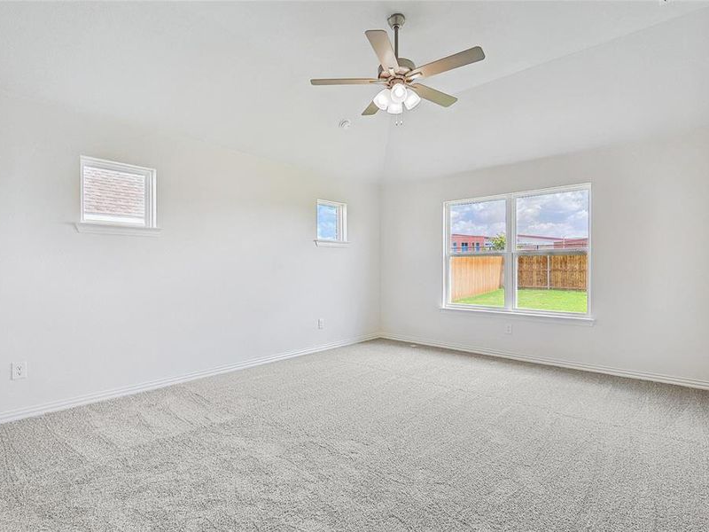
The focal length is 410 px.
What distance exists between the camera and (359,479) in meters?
2.22

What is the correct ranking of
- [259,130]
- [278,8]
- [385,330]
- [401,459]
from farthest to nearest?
[385,330] → [259,130] → [278,8] → [401,459]

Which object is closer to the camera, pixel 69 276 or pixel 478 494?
pixel 478 494

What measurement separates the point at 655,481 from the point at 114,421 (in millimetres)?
3505

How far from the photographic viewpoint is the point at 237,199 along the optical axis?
15.0ft

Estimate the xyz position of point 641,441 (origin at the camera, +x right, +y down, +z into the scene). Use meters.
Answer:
(1.89, 1.15, 2.68)

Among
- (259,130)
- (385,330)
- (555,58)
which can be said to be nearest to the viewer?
(555,58)

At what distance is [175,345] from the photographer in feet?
13.3

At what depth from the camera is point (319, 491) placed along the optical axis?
2.11 metres

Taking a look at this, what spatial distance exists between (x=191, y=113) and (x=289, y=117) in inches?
38.6

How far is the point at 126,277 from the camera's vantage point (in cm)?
370

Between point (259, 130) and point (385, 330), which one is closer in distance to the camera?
point (259, 130)

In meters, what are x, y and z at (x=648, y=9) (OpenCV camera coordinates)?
(2.08, -1.81, 2.88)

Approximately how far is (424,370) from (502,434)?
5.54ft

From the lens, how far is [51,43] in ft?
9.36

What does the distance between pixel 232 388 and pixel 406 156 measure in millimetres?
3631

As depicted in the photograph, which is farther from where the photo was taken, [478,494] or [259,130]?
[259,130]

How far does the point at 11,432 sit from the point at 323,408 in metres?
2.17

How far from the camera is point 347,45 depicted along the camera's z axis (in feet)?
11.1

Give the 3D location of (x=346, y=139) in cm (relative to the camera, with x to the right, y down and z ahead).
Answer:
(-10, -155, 502)

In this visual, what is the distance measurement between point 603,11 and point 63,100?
4128 millimetres

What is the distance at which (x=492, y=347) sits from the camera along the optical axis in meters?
5.19

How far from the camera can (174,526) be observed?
1.84 m
